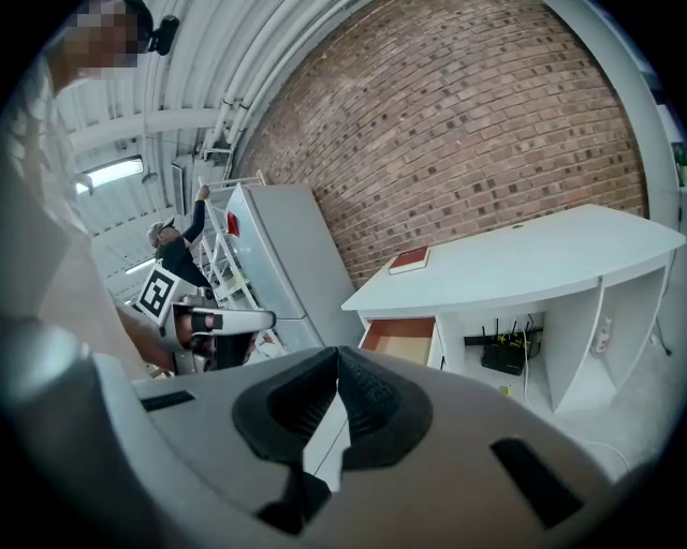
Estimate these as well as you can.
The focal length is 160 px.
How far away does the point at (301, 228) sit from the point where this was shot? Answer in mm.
About 1053 mm.
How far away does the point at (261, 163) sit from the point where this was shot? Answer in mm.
About 1524 mm.
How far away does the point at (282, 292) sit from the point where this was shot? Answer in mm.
About 902 mm.
